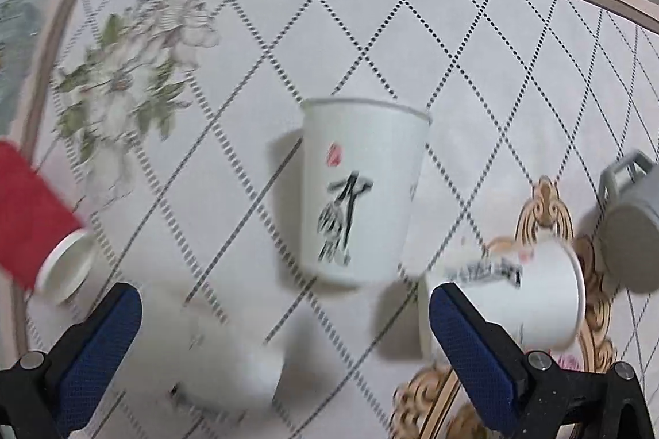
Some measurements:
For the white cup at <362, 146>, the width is 2.1 in.
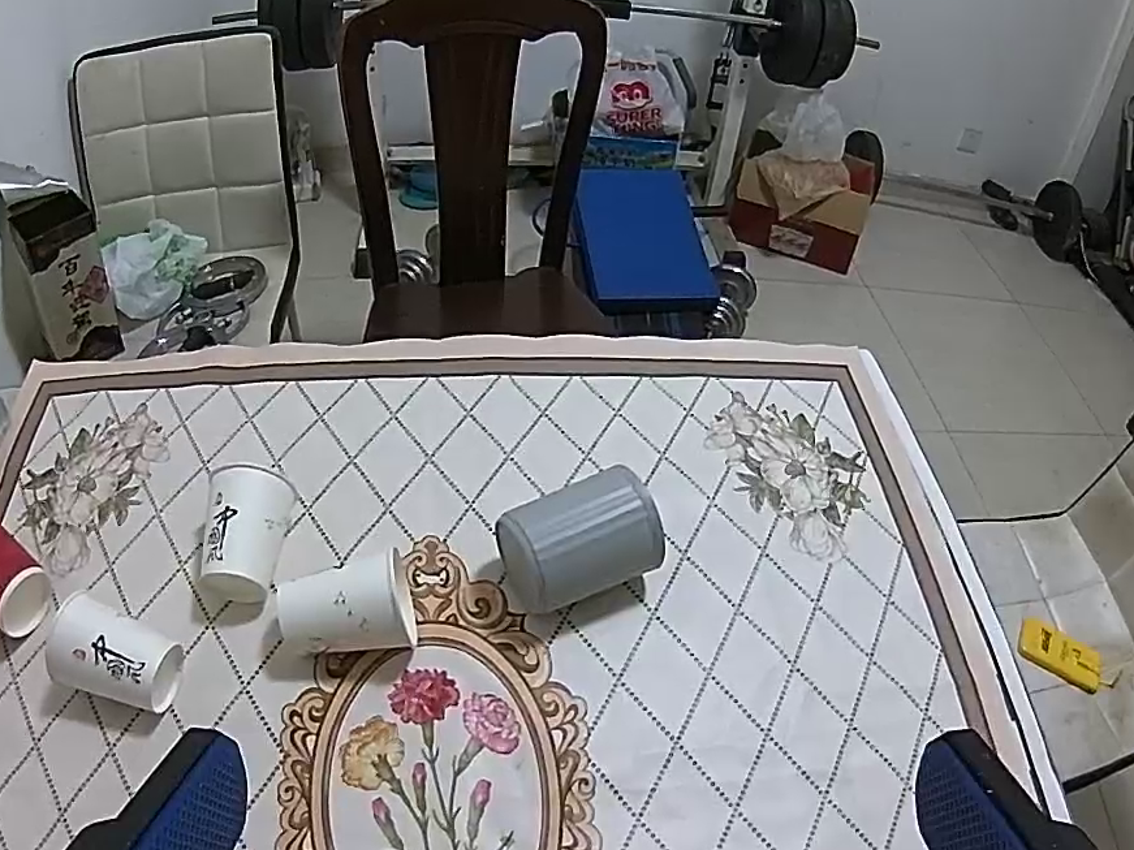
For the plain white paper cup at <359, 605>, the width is 2.2 in.
